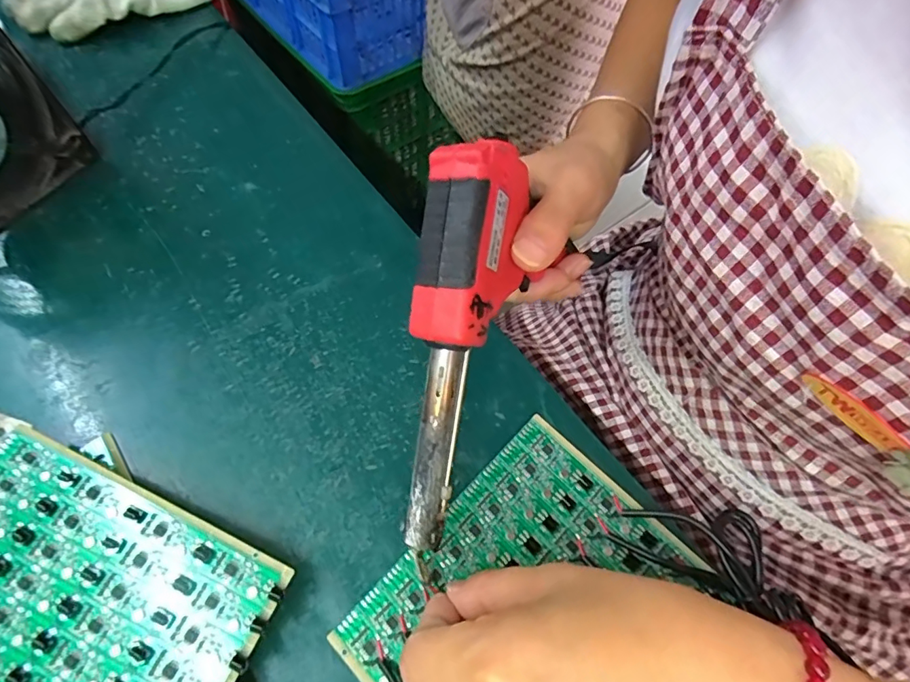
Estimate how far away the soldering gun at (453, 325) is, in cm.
21.4
